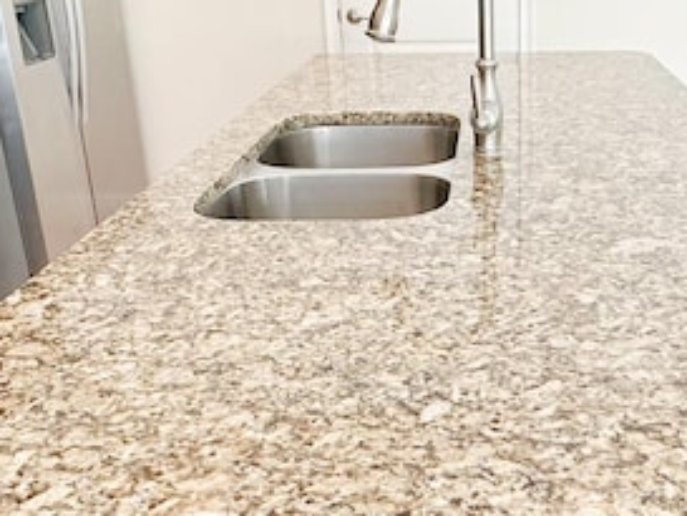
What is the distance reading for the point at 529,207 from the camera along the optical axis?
3.89ft

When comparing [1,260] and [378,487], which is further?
[1,260]

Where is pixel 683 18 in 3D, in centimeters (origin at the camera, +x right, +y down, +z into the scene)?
(146, -103, 354)

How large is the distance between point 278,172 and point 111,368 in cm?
75

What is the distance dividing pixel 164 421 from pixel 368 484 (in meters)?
0.19

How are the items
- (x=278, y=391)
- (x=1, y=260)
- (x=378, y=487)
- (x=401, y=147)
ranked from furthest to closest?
(x=1, y=260), (x=401, y=147), (x=278, y=391), (x=378, y=487)

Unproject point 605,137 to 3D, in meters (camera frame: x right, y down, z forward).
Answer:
(0.48, -0.22, 1.55)

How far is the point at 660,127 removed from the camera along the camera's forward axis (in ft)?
5.23

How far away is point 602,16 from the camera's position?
359cm

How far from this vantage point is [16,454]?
2.34 ft

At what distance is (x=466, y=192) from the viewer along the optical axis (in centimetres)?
128

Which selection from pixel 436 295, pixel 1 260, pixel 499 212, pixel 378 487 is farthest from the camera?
pixel 1 260

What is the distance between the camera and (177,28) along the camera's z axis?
389 cm

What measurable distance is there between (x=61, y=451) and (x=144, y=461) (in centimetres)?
7

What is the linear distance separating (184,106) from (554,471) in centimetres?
356

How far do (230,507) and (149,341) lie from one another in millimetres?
294

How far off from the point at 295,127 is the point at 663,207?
867 millimetres

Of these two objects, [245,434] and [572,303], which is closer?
[245,434]

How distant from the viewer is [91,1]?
11.0 feet

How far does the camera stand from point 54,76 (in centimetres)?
303

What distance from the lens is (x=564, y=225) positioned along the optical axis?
3.63 feet

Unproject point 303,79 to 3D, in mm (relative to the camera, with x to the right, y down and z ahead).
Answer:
(-93, -451, 2236)

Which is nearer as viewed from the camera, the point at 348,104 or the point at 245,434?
the point at 245,434
